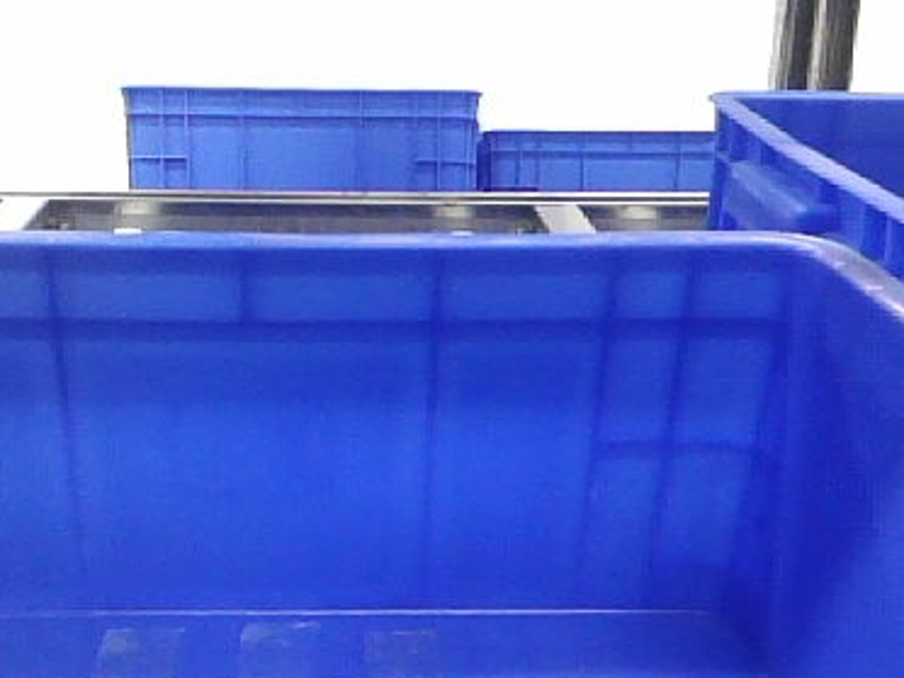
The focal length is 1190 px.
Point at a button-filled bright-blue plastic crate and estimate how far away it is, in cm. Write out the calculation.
Position in the image: (195, 139)
Edge pixels: (129, 138), (476, 141)
Span in pixels = √((476 - 129)² + (141 - 138)²) = 347 px
Actual span ≈ 41.2 cm
Depth = focal length × actual span / span in pixels = 1190 × 41.2 / 347 = 141.3 cm
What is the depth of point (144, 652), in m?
0.470
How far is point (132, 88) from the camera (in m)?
1.394
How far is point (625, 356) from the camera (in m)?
0.447
